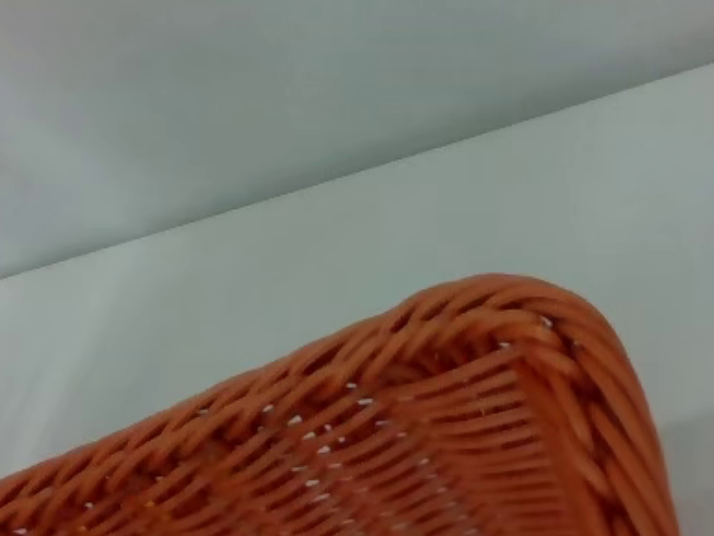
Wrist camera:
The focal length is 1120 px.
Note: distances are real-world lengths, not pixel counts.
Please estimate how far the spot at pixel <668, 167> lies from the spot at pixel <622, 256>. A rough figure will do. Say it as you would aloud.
forty-three millimetres

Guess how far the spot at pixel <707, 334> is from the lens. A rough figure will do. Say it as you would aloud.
three hundred seventy-four millimetres

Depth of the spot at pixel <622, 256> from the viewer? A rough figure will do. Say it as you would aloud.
four hundred nineteen millimetres

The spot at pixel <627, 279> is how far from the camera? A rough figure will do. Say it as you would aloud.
four hundred eleven millimetres

